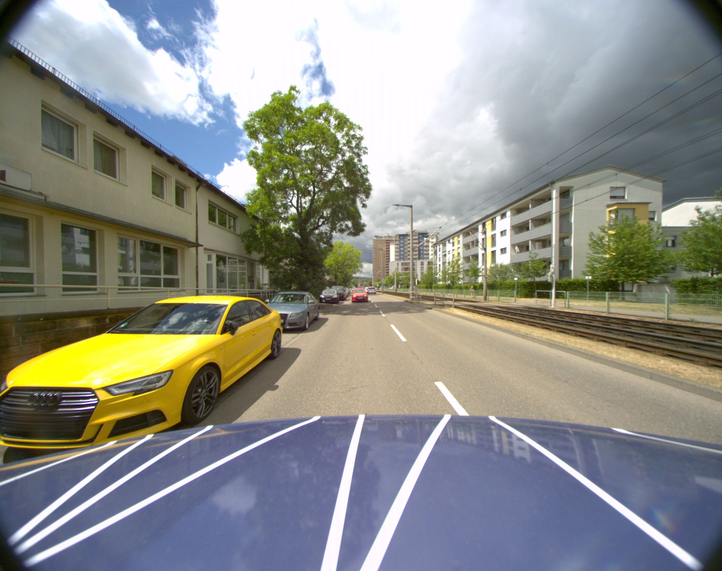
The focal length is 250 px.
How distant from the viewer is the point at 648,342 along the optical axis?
7.29 meters

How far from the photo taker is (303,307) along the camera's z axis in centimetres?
967

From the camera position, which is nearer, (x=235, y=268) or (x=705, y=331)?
(x=705, y=331)

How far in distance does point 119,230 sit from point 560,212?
123ft

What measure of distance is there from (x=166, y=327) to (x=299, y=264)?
14.1 metres

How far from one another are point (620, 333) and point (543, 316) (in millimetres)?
5698

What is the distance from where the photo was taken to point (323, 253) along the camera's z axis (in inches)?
684

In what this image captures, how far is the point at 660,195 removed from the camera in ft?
95.1

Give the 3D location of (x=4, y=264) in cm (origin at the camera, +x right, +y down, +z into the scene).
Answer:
(-835, -55, 592)

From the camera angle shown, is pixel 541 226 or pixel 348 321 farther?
pixel 541 226

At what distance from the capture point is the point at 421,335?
329 inches

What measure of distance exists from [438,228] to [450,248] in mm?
40033

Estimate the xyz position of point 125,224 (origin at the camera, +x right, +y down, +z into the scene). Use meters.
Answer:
(-8.22, -2.21, 8.80)

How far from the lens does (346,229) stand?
74.8 feet

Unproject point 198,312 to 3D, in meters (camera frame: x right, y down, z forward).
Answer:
(-2.60, 0.38, 4.02)

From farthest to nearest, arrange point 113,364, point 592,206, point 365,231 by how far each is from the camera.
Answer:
point 592,206 → point 365,231 → point 113,364

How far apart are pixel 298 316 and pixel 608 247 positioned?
29.5m

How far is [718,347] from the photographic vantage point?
22.8 ft

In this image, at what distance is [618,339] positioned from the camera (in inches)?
319

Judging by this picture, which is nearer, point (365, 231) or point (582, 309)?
point (582, 309)

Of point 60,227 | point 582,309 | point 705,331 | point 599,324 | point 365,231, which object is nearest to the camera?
point 60,227

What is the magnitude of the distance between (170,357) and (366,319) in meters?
10.2

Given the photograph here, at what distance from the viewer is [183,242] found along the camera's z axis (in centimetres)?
1165
